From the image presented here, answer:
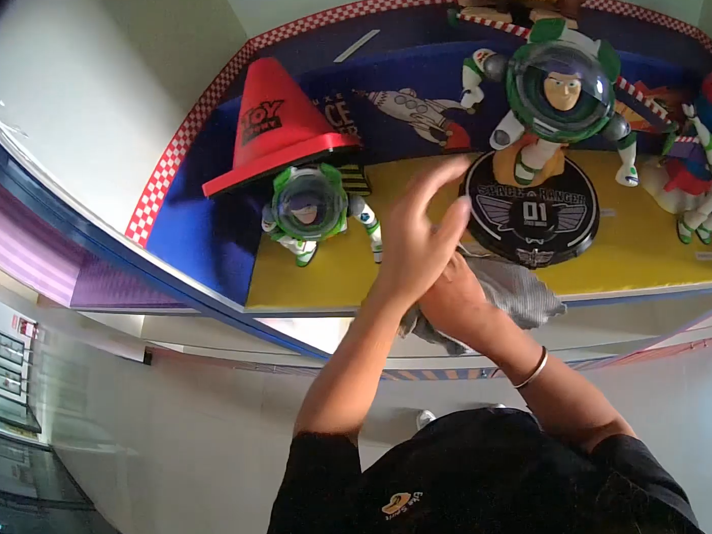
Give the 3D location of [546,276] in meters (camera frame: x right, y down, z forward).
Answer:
(0.233, 0.010, 0.336)

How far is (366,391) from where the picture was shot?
32.1 centimetres

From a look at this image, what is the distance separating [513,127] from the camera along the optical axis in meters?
0.26

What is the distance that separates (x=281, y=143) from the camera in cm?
27.4

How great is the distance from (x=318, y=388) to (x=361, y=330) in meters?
0.10

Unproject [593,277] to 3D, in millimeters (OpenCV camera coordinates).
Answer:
(297, 11, 313)

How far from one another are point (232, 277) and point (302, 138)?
28.2cm

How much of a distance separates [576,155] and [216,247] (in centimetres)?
56.4

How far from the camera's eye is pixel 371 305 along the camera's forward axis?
0.953 feet

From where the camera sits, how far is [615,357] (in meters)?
0.79

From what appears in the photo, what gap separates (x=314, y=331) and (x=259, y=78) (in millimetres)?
519

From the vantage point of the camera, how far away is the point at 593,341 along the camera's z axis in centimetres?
68.5

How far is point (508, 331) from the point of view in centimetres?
30.5

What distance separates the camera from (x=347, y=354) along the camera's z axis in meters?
0.31

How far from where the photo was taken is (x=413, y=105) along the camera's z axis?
392 millimetres

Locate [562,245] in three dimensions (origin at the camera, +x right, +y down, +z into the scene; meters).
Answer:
(0.257, -0.030, 0.334)
